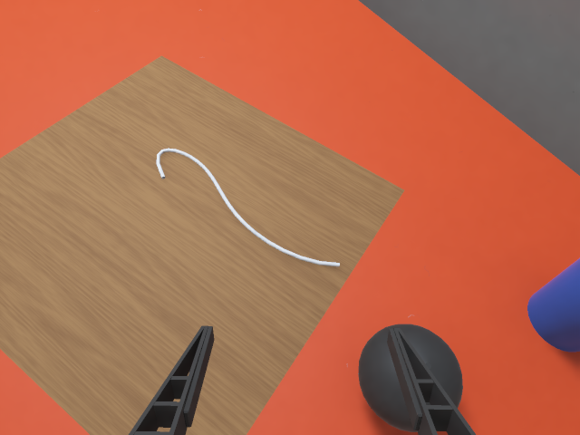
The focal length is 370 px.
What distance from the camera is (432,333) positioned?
24.1 cm

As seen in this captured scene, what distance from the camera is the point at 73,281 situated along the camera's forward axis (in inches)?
11.64

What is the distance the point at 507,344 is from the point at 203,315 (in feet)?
0.808

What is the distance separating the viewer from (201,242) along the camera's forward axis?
32.3 cm

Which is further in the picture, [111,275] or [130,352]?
[111,275]

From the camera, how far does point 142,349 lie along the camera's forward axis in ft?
0.895

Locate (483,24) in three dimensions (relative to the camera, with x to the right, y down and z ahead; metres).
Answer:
(0.311, -0.311, 0.589)

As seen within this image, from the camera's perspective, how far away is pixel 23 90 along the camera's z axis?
0.404 m

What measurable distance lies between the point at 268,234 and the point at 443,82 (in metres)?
0.322

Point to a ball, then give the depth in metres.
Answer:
(385,379), 0.223 metres

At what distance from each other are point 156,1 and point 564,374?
633mm

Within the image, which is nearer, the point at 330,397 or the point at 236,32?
the point at 330,397

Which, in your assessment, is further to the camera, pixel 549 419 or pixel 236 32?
pixel 236 32

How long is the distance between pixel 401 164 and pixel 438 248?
10.2 cm

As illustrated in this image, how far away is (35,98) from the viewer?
39.9 cm

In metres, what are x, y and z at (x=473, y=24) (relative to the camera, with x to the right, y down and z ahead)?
(0.302, -0.319, 0.603)

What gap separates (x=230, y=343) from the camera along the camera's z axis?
280 mm

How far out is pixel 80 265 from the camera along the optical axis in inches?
11.94
